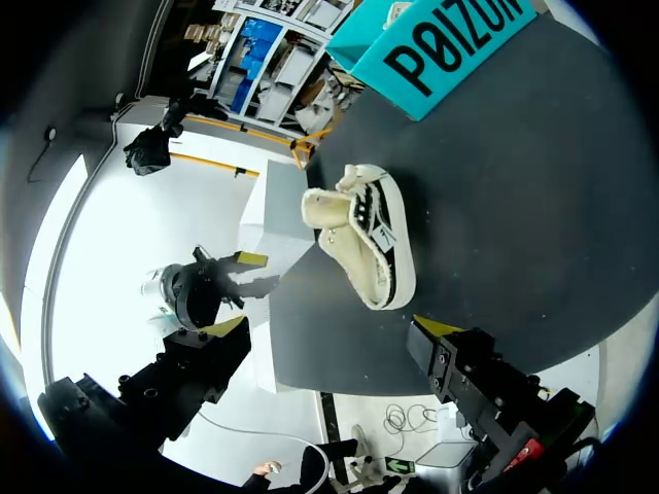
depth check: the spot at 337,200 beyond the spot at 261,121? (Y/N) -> N
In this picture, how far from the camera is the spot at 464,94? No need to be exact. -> 0.23 m
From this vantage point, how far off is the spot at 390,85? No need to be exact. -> 0.26 m
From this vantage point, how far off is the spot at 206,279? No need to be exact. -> 0.28 m
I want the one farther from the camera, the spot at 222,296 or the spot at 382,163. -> the spot at 382,163
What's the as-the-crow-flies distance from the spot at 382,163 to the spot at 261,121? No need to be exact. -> 2.27 m
